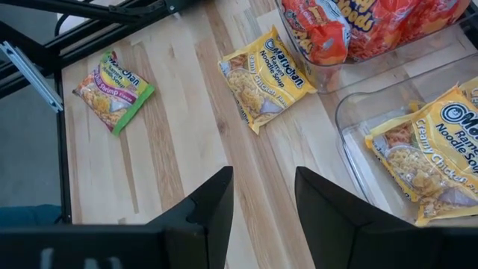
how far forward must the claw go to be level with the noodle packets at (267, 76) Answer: 11.3 inches.
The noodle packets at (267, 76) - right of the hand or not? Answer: Yes.
